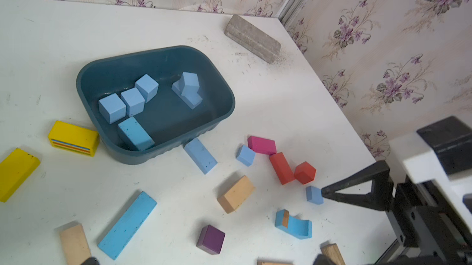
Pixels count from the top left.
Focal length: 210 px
**Could you tell me whether the purple block at (212, 236) would fit into a gap 1.8 cm wide?
1: No
2: Yes**
1: No

